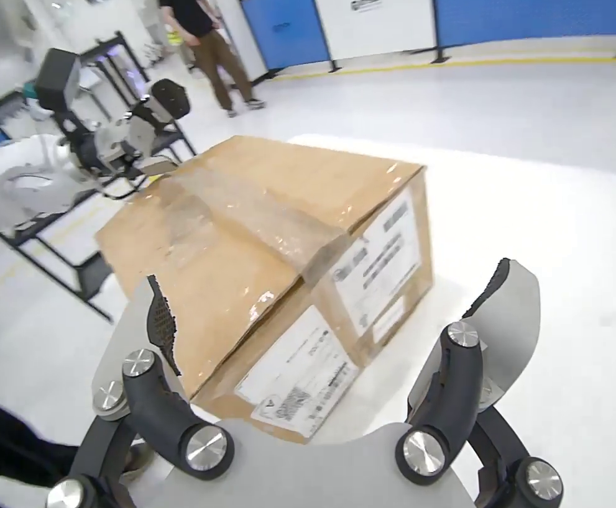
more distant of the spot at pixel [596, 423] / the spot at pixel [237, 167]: spot at pixel [237, 167]
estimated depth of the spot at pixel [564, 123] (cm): 149.3
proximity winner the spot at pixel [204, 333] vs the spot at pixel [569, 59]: spot at pixel [204, 333]
